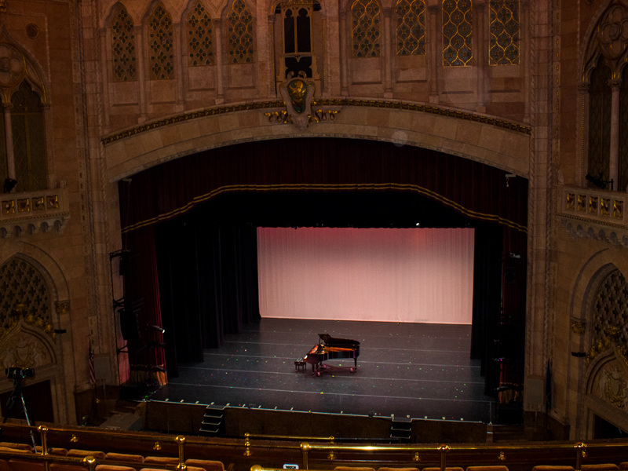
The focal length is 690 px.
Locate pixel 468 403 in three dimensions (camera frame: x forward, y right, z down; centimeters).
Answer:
(1580, 356, 388)

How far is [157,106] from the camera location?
1559 centimetres

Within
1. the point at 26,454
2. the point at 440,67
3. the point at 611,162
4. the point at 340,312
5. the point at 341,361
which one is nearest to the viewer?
the point at 26,454

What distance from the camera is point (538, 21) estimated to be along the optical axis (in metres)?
13.1

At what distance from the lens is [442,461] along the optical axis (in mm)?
7270

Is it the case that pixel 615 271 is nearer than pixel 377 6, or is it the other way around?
pixel 615 271

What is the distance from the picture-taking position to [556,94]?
13070mm

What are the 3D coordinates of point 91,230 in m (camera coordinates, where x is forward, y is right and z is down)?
(15.99, -5.19, -0.12)

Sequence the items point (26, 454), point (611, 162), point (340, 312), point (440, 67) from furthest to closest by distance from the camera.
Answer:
point (340, 312), point (440, 67), point (611, 162), point (26, 454)

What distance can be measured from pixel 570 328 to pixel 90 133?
1119cm

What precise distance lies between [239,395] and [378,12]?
372 inches

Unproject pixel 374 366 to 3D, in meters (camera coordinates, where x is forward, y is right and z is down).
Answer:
(18.41, 1.63, 3.51)

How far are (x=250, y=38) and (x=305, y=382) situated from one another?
8513mm

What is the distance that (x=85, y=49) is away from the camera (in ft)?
51.3

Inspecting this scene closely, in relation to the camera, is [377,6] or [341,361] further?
[341,361]

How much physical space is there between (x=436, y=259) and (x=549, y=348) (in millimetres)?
8173

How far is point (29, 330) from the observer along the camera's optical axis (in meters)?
15.1

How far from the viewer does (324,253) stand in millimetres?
22688

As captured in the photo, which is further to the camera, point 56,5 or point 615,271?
point 56,5

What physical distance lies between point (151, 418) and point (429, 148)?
913 cm

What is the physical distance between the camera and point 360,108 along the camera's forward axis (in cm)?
1450

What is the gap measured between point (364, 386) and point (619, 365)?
6.62 m

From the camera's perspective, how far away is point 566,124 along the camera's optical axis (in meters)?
13.0
